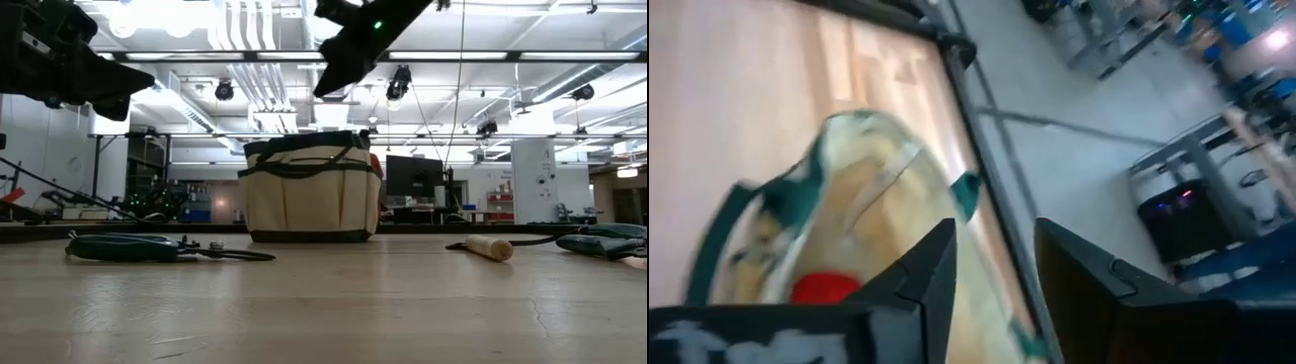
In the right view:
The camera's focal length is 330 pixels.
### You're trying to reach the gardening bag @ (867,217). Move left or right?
left

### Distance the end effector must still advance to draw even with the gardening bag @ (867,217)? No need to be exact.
15 centimetres

